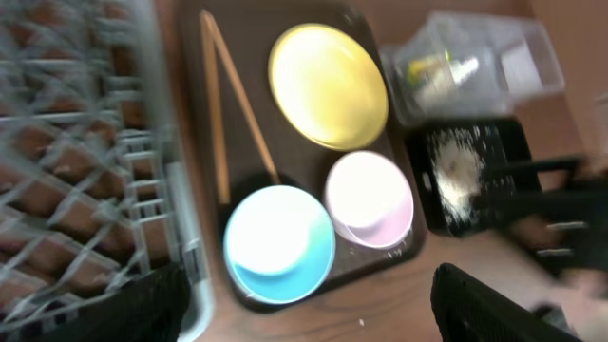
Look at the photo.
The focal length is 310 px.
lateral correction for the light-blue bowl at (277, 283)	Left
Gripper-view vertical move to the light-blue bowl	Down
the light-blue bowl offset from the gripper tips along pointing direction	18 cm
